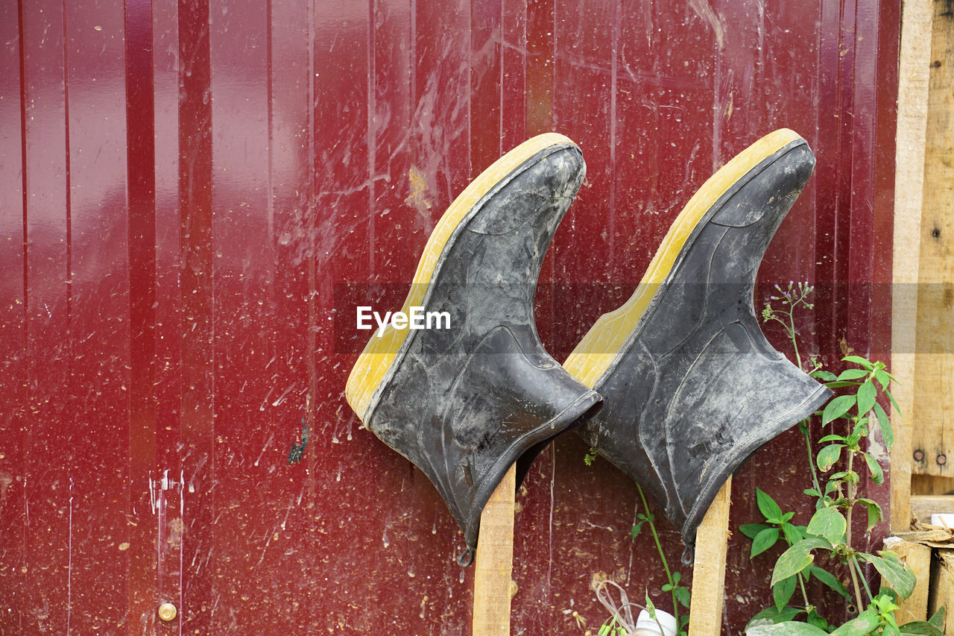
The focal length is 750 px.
Hey, how wide's the pair of rubber boot at column 620, row 367?
=> 37.4 centimetres
Tell me how far into the scene the black rubber boot at column 702, row 344 sits, measured from the camera.
=> 64.5 centimetres
Measure the pair of rubber boot at column 620, row 367 to the black rubber boot at column 702, row 344, straight line.
=> 7.4 centimetres
Looking at this picture, how long is the black rubber boot at column 702, row 344?
=> 36.3 centimetres
